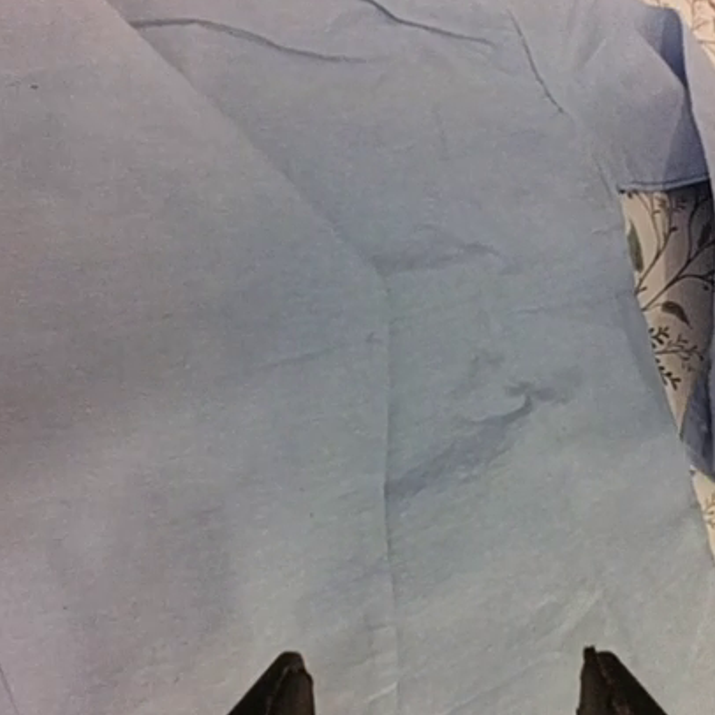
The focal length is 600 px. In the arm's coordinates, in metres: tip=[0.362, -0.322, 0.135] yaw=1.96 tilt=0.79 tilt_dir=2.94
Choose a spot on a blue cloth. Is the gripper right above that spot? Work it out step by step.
Blue cloth: pixel (272, 365)
Going straight down, the gripper lands at: (280, 580)
Error right in the picture ≈ -0.006 m
Error up in the picture ≈ 0.076 m
Picture right, in the arm's axes = (cos(yaw), sin(yaw)) = (cos(1.96), sin(1.96)) = (-0.379, 0.925)
Picture up, in the arm's axes = (-sin(yaw), cos(yaw)) = (-0.925, -0.379)
Move = error right × picture right + error up × picture up = -0.006 × (-0.379, 0.925) + 0.076 × (-0.925, -0.379) = (-0.068, -0.034) m
Goal = tip + move = (0.362, -0.322) + (-0.068, -0.034) = (0.294, -0.356) m
Distance to move = √((-0.068)² + (-0.034)²) = 0.076 m
Lined up (within 0.02 m)? 0.076 ≥ 0.02, so no
